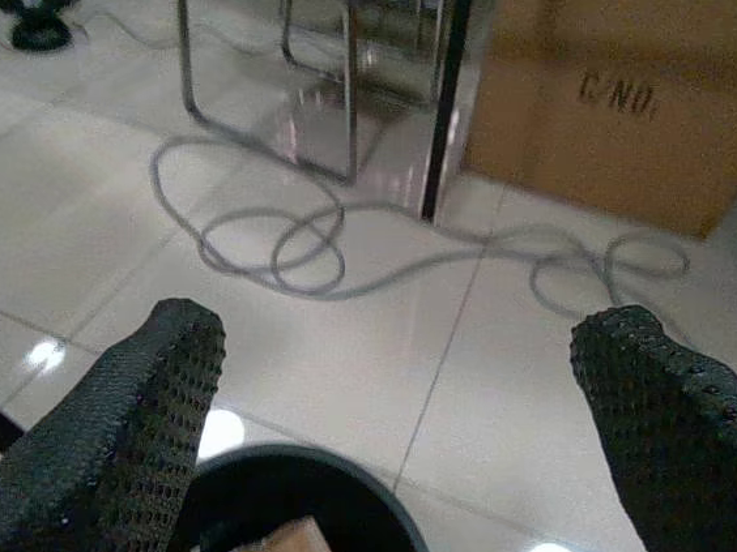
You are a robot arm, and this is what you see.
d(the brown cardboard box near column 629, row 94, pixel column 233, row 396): 0.796 meters.
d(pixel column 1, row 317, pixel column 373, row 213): 0.648 meters.
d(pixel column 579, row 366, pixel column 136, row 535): 0.079 meters.
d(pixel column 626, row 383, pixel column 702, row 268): 1.028 meters.
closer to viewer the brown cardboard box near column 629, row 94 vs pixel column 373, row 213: The brown cardboard box near column 629, row 94.
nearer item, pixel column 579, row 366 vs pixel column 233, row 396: Pixel column 579, row 366.
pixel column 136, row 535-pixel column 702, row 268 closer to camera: Pixel column 136, row 535.
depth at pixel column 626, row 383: 0.083 meters.
